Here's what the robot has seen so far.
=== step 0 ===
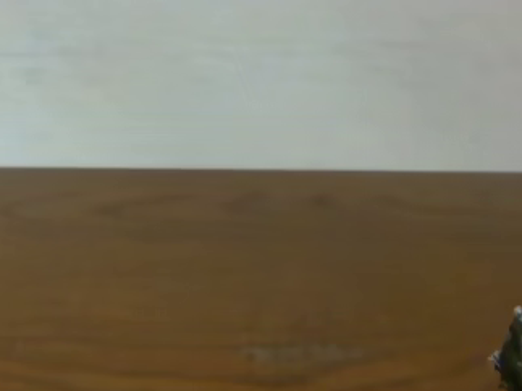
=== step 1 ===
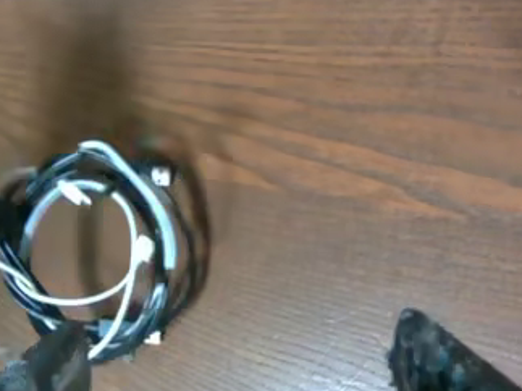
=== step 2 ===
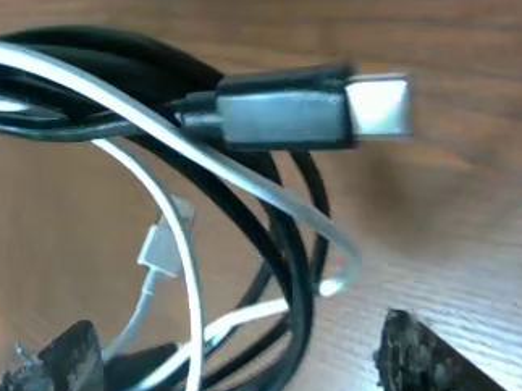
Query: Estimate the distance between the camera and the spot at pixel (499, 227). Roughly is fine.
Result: 205 mm
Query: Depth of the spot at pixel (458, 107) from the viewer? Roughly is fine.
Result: 214 mm
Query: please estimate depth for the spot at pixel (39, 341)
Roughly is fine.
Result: 406 mm
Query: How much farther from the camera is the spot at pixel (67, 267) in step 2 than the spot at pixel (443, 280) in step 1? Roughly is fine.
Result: 123 mm
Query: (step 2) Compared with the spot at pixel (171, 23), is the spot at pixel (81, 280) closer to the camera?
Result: no
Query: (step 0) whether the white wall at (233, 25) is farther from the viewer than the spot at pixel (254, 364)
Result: yes
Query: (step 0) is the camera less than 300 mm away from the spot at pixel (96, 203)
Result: no
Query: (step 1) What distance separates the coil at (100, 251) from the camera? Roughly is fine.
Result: 372 mm
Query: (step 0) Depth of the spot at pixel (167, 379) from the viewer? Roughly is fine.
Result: 342 mm
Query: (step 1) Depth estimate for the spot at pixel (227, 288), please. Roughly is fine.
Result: 317 mm
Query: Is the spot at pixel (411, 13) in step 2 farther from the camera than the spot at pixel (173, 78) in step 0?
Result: no
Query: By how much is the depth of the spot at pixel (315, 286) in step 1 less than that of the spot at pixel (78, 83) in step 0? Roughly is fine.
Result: 294 mm
